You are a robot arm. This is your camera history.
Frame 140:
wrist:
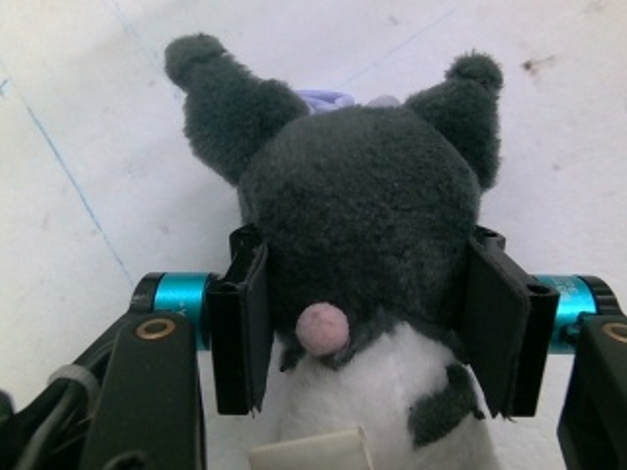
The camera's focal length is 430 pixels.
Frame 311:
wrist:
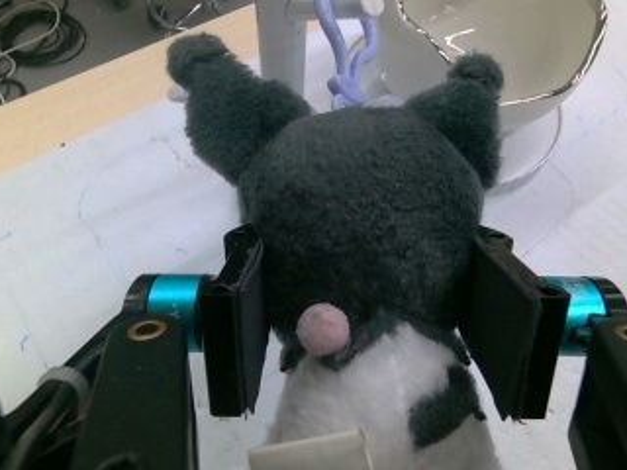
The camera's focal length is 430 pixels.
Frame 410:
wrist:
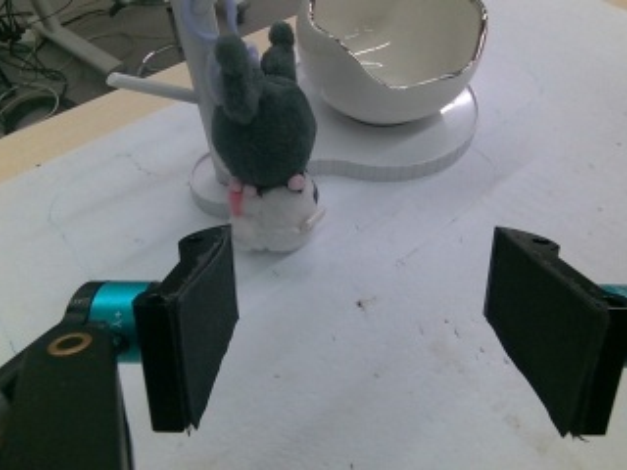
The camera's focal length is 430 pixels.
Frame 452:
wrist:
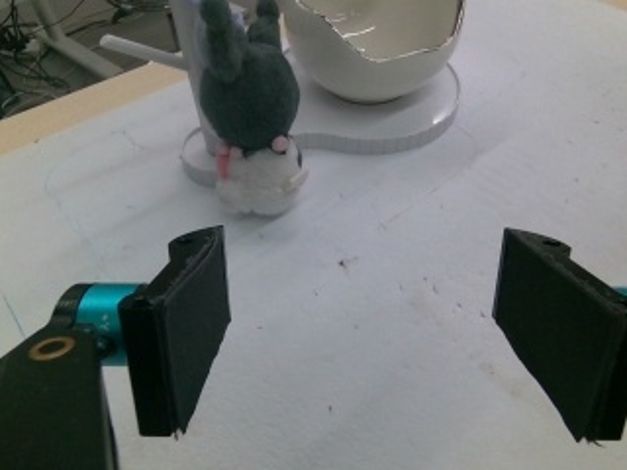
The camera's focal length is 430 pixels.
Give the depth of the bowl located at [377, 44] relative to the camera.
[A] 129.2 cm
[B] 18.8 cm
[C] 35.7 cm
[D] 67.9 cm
[C] 35.7 cm
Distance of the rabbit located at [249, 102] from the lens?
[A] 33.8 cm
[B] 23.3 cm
[B] 23.3 cm
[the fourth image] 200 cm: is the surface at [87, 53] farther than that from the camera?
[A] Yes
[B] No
[B] No
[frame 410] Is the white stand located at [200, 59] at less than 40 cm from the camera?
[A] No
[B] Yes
[B] Yes
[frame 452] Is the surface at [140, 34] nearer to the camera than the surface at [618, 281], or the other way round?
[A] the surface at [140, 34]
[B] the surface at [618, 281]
[B] the surface at [618, 281]
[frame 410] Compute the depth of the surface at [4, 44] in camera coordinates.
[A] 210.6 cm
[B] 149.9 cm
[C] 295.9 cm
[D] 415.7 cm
[B] 149.9 cm
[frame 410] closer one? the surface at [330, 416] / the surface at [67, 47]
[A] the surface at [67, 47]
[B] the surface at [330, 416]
[B] the surface at [330, 416]
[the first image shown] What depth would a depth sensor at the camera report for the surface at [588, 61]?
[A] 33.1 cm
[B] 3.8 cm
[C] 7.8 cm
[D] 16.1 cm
[D] 16.1 cm
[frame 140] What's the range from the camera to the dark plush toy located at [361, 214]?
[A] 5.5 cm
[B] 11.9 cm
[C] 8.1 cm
[C] 8.1 cm
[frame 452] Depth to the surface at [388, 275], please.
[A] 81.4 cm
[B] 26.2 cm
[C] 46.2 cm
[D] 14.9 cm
[B] 26.2 cm
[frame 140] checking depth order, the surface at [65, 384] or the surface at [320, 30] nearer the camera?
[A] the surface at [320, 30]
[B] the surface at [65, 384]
[B] the surface at [65, 384]
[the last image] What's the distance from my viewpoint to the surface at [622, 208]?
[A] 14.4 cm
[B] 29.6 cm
[B] 29.6 cm
